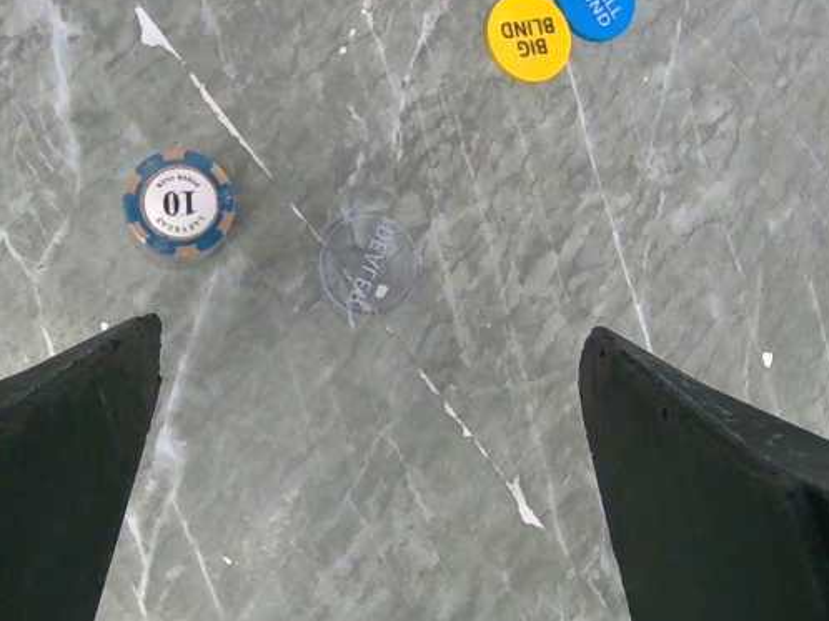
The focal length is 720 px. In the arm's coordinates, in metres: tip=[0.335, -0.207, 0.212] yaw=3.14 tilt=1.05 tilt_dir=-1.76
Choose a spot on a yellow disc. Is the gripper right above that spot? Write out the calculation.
Yellow disc: at (530, 32)
Going straight down, the gripper lands at: (257, 342)
Error right in the image ≈ 0.138 m
Error up in the image ≈ 0.168 m
Image right, in the arm's axes = (cos(yaw), sin(yaw)) = (cos(3.14), sin(3.14)) = (-1.000, 0.002)
Image up, in the arm's axes = (-sin(yaw), cos(yaw)) = (-0.002, -1.000)
Move = error right · image right + error up · image up = 0.138 · (-1.000, 0.002) + 0.168 · (-0.002, -1.000) = (-0.138, -0.168) m
Target = tip + move = (0.335, -0.207) + (-0.138, -0.168) = (0.197, -0.375) m
Length of the move = √((-0.138)² + (-0.168)²) = 0.217 m
Lined up (within 0.02 m)? 0.217 ≥ 0.02, so no
